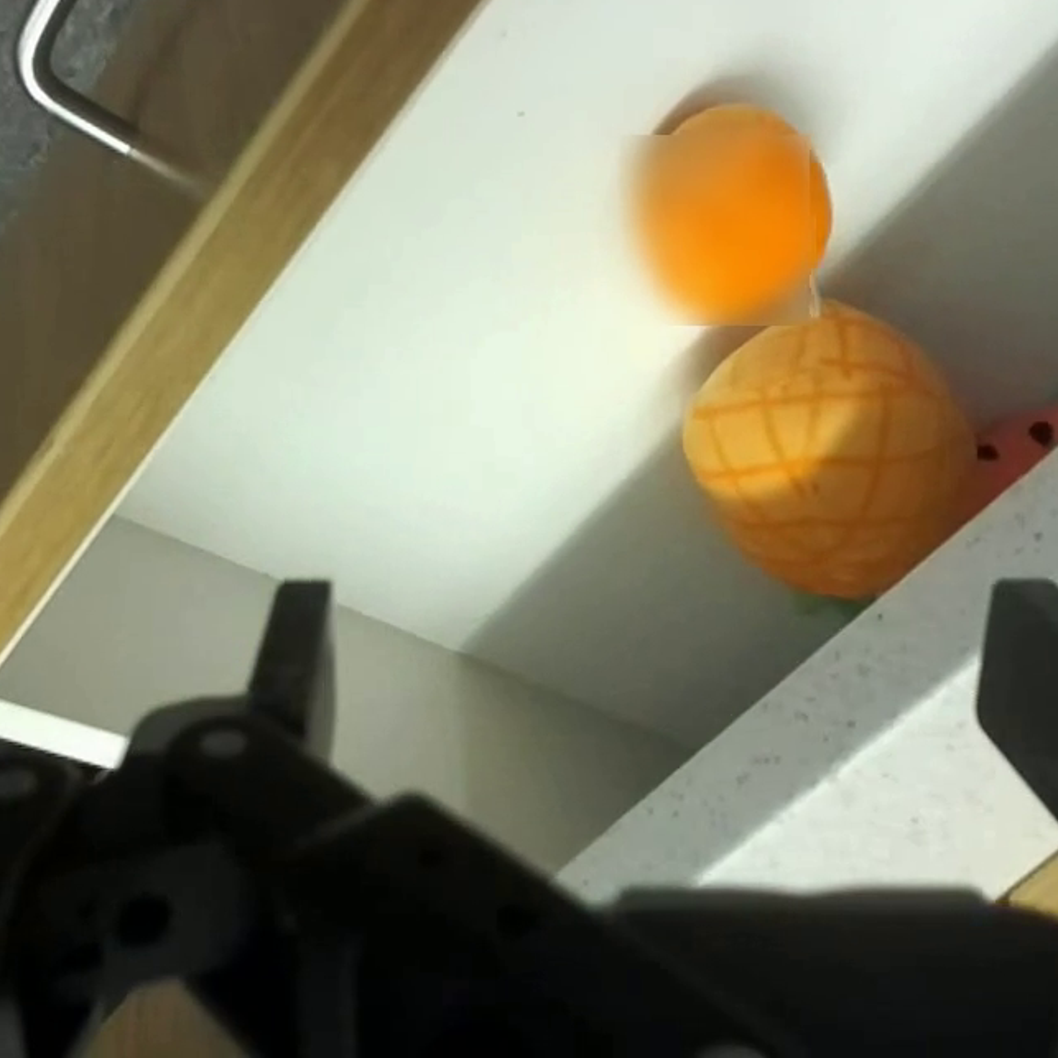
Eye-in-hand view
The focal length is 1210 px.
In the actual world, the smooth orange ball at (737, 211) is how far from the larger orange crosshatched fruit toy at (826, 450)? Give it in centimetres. 7.2 cm
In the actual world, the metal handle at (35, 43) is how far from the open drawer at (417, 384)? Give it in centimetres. 15.2 cm
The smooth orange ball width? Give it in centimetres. 5.5 cm
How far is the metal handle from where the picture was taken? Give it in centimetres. 28.5 cm
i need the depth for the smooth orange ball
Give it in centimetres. 31.9 cm
